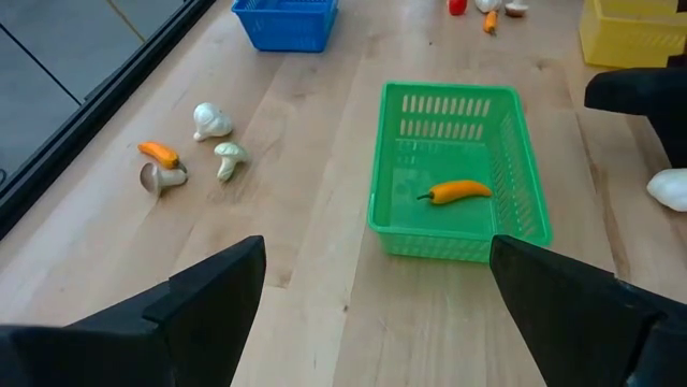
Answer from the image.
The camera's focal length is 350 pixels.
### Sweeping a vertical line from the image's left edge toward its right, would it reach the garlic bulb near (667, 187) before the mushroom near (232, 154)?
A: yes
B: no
B

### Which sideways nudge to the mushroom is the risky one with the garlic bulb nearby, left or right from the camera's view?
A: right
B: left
A

